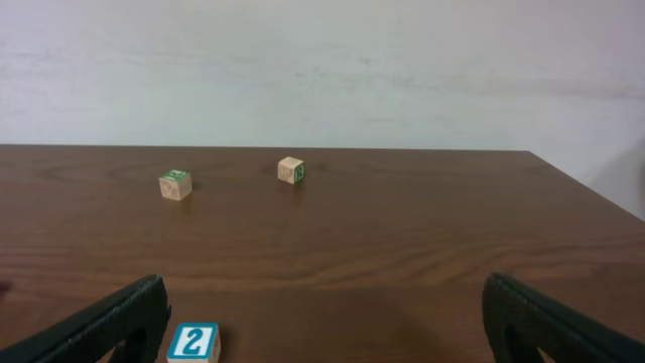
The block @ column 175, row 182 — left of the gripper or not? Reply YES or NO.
YES
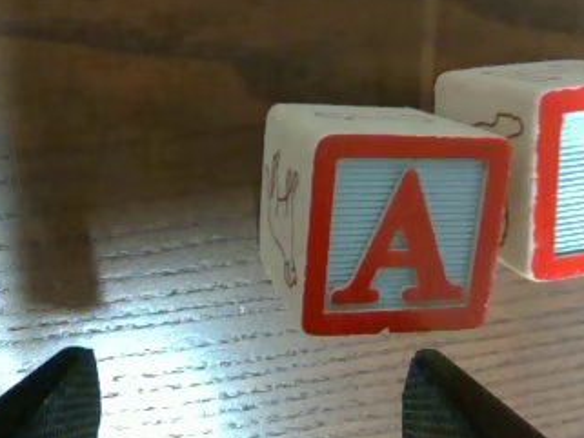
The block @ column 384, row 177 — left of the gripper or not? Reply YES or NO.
NO
